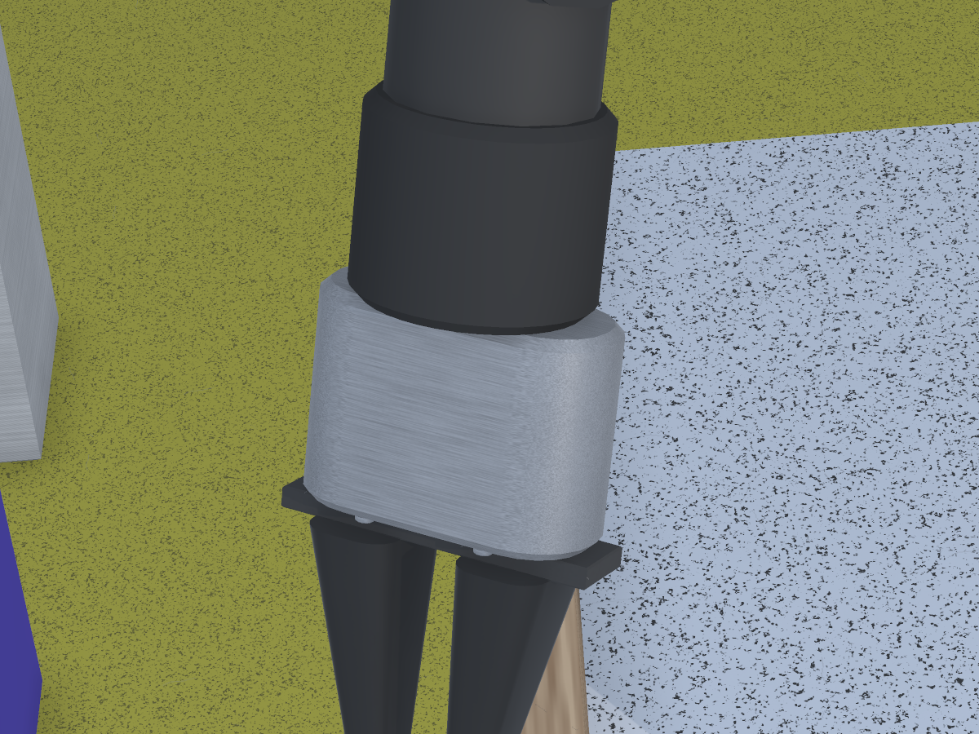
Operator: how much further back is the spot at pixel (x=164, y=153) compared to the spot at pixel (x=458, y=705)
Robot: About 1.97 m.
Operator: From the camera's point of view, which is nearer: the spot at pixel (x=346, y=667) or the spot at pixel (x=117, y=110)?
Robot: The spot at pixel (x=346, y=667).
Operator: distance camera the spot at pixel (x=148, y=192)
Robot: About 2.78 m.
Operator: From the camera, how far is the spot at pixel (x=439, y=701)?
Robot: About 2.28 m.
